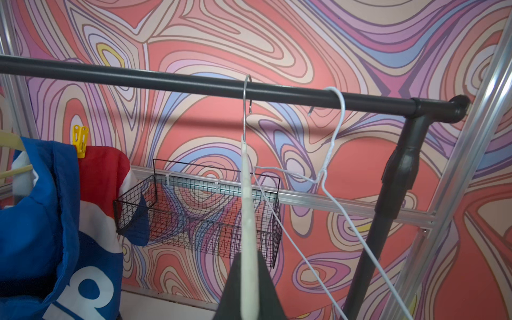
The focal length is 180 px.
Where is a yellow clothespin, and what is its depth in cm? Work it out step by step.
Pixel: (80, 131)
Edges: (77, 157), (80, 127)
Span in the image = sqrt((80 - 77)^2 + (157 - 127)^2) = 30 px
Physical span ≈ 5.4 cm
Distance from the camera = focal length * physical span / span in the image = 180 * 5.4 / 30 = 32.4 cm
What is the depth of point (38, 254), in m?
0.235
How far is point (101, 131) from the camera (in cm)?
56.5
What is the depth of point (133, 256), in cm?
67.6
